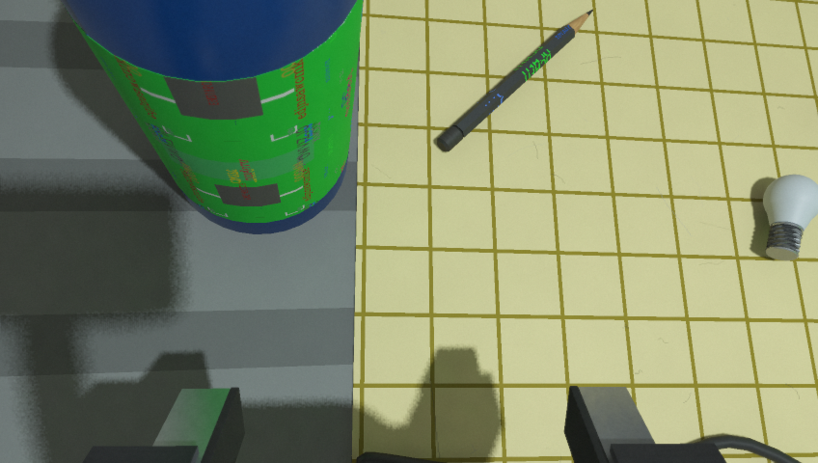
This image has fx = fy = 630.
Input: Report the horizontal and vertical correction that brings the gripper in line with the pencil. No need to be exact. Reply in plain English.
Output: 4 centimeters right and 5 centimeters up to line up with the pencil.
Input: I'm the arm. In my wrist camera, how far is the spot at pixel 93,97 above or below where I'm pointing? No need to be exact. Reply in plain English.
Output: Estimate: 5 centimeters up.
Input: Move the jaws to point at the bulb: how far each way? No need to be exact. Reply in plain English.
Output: 15 centimeters right and 1 centimeter up in the gripper frame.
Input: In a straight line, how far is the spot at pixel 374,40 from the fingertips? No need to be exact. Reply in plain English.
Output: I estimate 17 centimeters.
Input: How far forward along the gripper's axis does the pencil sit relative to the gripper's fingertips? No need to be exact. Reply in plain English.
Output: The pencil: 14 centimeters.
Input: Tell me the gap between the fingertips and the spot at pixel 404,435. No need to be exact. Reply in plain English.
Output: Around 8 centimeters, I'd say.
